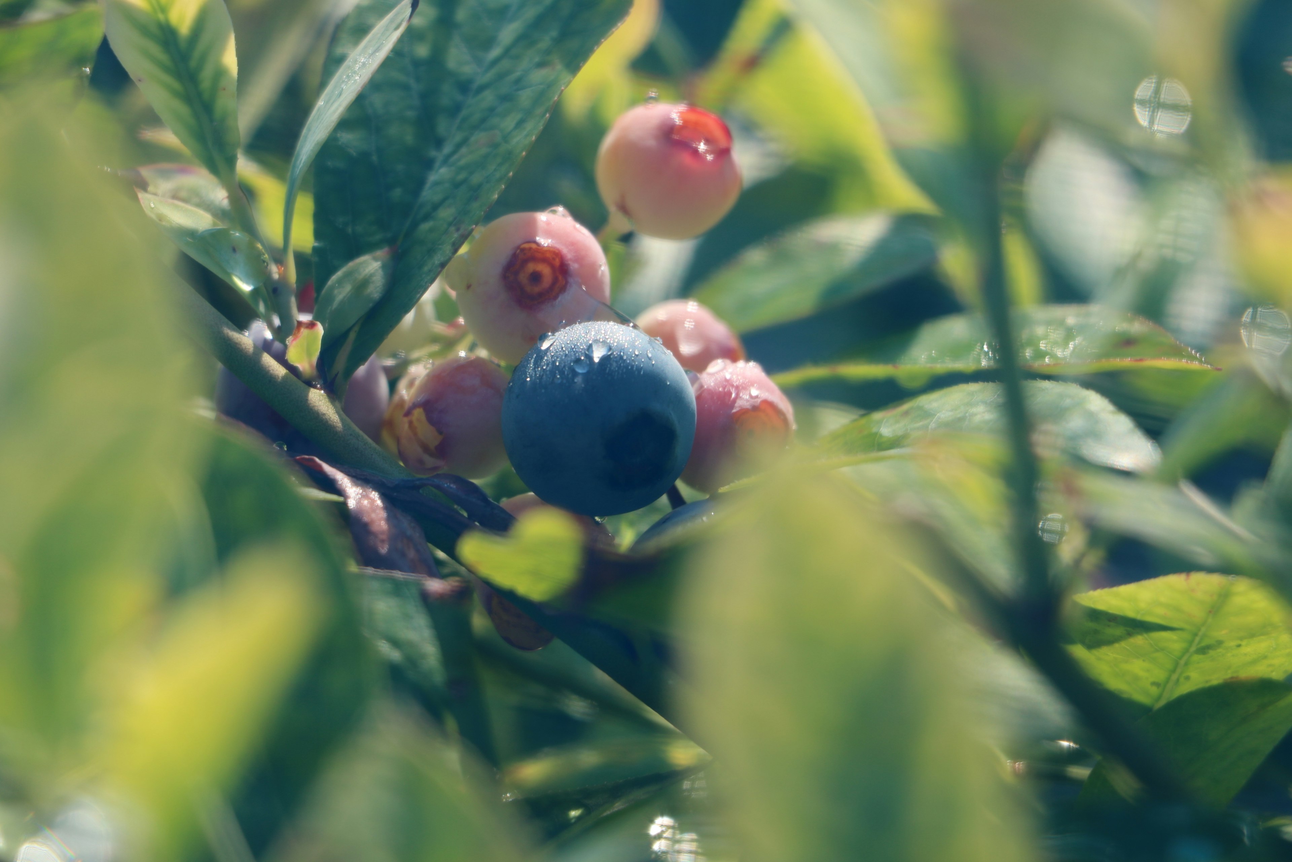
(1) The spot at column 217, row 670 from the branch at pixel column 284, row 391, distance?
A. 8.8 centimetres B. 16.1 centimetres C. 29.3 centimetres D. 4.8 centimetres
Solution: D
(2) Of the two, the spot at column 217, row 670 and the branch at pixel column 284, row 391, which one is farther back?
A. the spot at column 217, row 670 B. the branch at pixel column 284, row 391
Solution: B
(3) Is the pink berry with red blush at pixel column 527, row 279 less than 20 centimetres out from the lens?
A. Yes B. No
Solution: A
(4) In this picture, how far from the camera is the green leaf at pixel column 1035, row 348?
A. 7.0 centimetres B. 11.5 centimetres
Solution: B
